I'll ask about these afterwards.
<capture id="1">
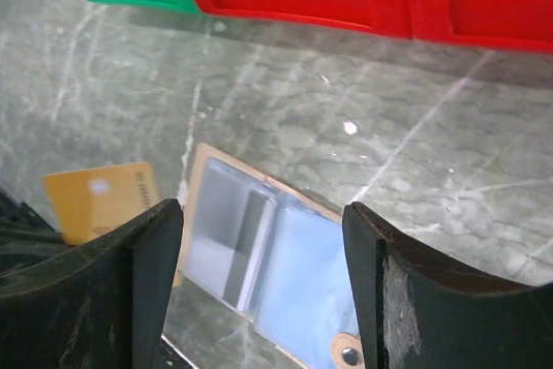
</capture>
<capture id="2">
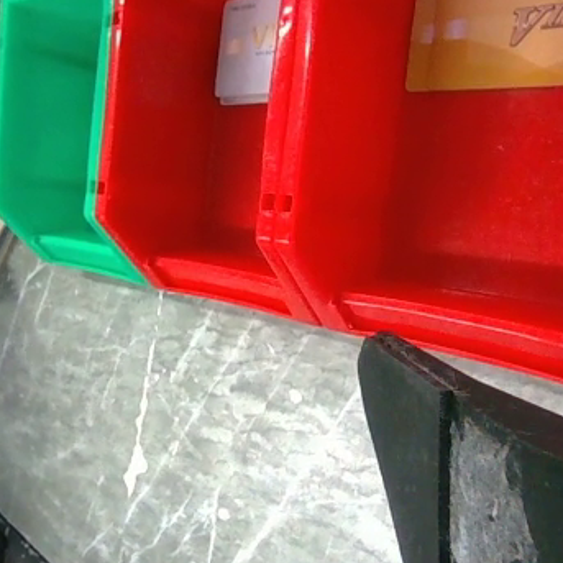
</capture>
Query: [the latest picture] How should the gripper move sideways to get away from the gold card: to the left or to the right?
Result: left
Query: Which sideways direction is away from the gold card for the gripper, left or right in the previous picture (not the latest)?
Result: right
